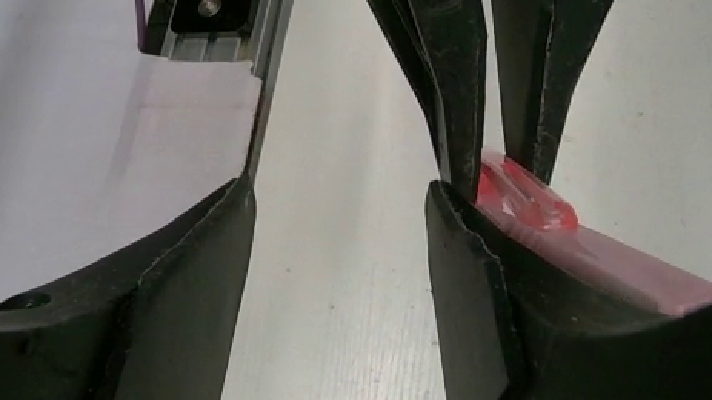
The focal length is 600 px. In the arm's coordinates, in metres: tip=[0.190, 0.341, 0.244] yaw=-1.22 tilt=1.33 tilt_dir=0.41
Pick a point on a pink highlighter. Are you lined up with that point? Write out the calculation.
Pink highlighter: at (534, 216)
Going straight down, the gripper lands at: (449, 314)
Error right in the image: about 0.046 m
Error up in the image: about -0.015 m, ignoring height (the point only appears above the landing spot because of the viewpoint)
Image right, in the arm's axes = (cos(yaw), sin(yaw)) = (cos(-1.22), sin(-1.22)) = (0.344, -0.939)
Image up, in the arm's axes = (-sin(yaw), cos(yaw)) = (0.939, 0.344)
Move = error right * image right + error up * image up = 0.046 * (0.344, -0.939) + (-0.015) * (0.939, 0.344) = (0.002, -0.048) m
Target = tip + move = (0.190, 0.341) + (0.002, -0.048) = (0.192, 0.293) m
Length of the move = sqrt(0.002^2 + (-0.048)^2) = 0.048 m
Lined up (within 0.02 m)? 0.048 >= 0.02, so no
